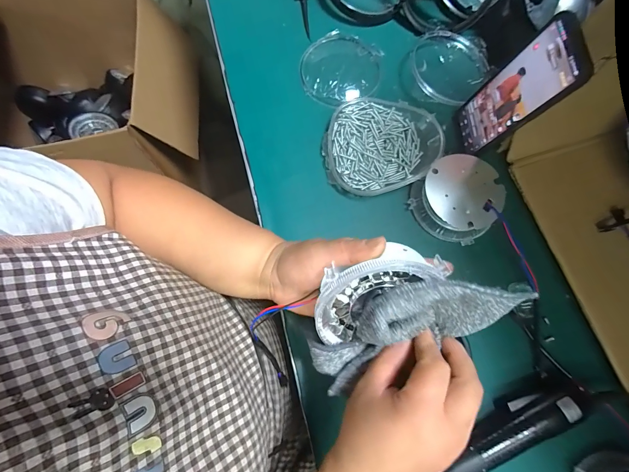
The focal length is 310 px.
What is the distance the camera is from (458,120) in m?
0.442

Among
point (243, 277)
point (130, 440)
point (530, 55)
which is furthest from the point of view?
point (530, 55)

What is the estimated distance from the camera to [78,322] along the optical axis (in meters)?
0.198

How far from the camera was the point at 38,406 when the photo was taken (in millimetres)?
163

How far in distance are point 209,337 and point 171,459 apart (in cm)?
8.8

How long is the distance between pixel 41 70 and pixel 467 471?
1500 mm

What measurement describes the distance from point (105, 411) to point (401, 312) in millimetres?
195

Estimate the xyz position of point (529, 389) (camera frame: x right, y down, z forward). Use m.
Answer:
(0.244, 0.174, 0.348)

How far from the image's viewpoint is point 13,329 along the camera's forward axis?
17.5 cm

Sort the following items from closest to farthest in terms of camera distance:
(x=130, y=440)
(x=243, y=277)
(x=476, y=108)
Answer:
(x=130, y=440)
(x=243, y=277)
(x=476, y=108)

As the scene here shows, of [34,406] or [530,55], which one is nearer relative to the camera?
[34,406]

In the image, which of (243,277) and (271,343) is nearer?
(243,277)

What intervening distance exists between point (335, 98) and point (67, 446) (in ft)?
1.471

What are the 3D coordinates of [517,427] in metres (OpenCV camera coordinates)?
(0.217, 0.204, 0.328)

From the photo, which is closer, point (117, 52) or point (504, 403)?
point (504, 403)

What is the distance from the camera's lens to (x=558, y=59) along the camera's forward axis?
0.994 feet

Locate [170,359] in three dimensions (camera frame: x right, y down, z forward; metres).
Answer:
(-0.108, 0.093, 0.232)

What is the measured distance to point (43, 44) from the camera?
0.953m

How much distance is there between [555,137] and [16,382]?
0.596m

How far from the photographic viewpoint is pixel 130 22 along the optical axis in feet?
3.000

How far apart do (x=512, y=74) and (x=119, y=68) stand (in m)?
1.195

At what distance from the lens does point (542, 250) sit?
40.6 centimetres

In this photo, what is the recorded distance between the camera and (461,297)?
0.748 ft
